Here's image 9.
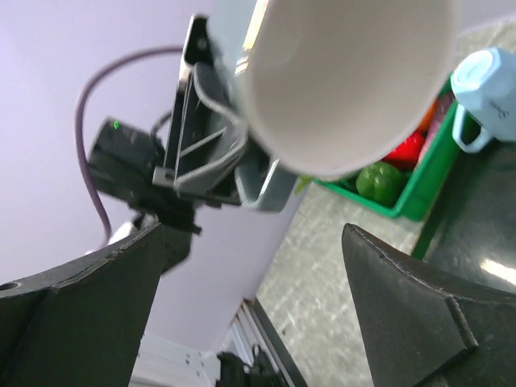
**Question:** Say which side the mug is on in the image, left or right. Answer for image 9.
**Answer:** right

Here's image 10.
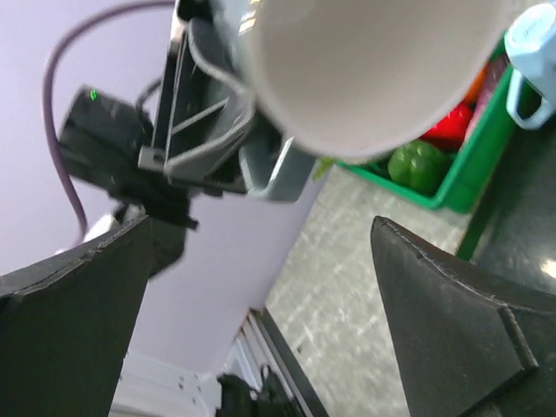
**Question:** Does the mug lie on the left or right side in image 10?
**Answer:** right

